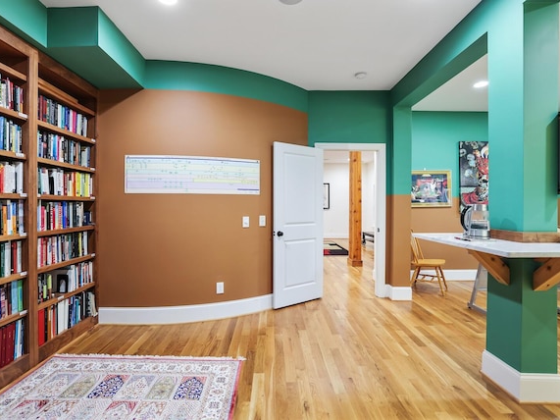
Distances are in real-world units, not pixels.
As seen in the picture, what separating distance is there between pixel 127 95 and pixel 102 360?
2.52 meters

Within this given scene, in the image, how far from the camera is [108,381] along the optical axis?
1986mm

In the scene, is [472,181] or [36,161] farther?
[472,181]

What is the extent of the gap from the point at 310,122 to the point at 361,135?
0.72 metres

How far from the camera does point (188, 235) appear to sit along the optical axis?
3069mm

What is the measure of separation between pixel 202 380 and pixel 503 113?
278 centimetres

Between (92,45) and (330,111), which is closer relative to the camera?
(92,45)

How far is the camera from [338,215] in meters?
10.4

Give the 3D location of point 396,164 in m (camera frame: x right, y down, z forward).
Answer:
(1.55, -0.61, 3.86)

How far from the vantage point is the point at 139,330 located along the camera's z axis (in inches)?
112

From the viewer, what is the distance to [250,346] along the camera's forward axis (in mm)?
2529

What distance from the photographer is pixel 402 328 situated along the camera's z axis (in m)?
2.96

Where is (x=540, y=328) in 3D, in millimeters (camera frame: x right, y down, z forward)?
(1617, 734, 1829)

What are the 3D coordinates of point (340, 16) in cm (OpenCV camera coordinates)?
(50, -159, 237)

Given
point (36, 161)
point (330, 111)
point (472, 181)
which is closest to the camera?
point (36, 161)

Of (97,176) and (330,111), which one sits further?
(330,111)

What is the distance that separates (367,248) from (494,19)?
6.93 m

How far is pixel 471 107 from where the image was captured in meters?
4.65

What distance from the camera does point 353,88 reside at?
3867mm

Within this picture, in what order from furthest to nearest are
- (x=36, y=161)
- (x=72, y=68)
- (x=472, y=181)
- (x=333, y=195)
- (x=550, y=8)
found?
(x=333, y=195)
(x=472, y=181)
(x=72, y=68)
(x=36, y=161)
(x=550, y=8)

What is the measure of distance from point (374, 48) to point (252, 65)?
1275mm

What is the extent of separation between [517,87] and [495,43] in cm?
45

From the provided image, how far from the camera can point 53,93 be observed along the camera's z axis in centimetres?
242
